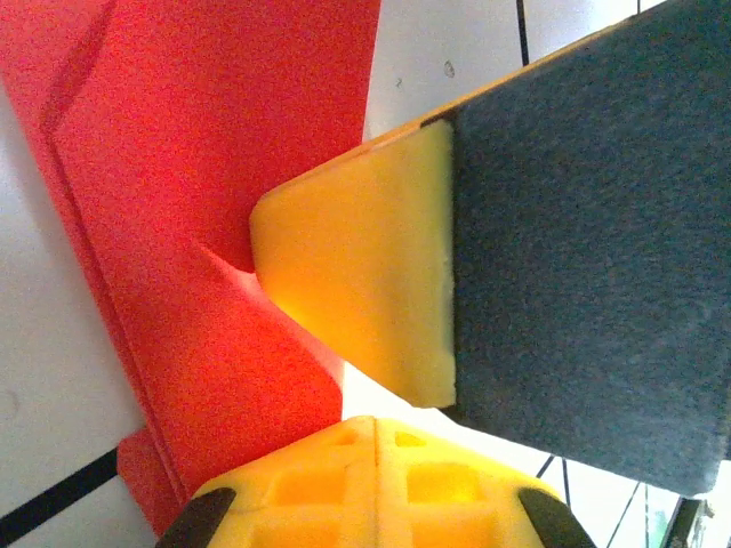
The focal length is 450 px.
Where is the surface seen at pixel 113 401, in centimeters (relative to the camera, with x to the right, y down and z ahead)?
(-3.6, 1.8, 6.4)

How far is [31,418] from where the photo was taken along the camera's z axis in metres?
0.057

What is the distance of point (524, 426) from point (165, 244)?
5.4 centimetres

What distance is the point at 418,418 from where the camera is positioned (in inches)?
4.47

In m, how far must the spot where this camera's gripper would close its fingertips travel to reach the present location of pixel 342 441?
0.014

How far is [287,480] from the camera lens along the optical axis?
71 millimetres

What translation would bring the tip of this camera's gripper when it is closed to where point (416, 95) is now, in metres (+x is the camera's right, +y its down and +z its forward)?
(0.010, -0.074, 0.006)

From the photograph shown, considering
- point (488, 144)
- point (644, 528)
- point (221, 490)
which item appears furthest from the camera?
point (644, 528)

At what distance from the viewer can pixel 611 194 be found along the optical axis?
4.1 cm

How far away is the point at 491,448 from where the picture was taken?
140 mm

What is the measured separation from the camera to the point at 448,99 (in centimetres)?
10.8

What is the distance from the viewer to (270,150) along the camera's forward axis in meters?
0.076

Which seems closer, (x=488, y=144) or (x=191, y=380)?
(x=488, y=144)

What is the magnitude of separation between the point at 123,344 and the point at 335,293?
0.031 meters

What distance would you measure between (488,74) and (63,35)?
0.097 m

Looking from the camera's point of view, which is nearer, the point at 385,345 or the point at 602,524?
the point at 385,345

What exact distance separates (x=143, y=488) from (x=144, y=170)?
0.154ft

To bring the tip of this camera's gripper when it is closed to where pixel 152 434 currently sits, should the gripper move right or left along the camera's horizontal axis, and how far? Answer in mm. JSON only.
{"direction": "left", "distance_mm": 33}

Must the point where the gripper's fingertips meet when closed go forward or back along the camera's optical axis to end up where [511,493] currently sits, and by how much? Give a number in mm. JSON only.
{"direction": "back", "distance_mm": 31}

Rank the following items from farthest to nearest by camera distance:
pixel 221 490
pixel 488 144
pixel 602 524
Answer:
pixel 602 524 > pixel 221 490 > pixel 488 144

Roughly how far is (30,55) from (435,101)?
3.05 inches

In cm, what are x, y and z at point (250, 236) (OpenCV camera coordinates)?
(-1.9, -0.7, 7.5)

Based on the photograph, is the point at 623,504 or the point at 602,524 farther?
the point at 623,504

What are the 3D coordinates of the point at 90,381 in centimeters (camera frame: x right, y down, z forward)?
(-3.8, 1.5, 6.2)

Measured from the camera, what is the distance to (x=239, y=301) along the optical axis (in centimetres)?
7.5

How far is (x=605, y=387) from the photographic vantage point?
1.85 inches

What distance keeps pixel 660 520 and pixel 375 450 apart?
0.344m
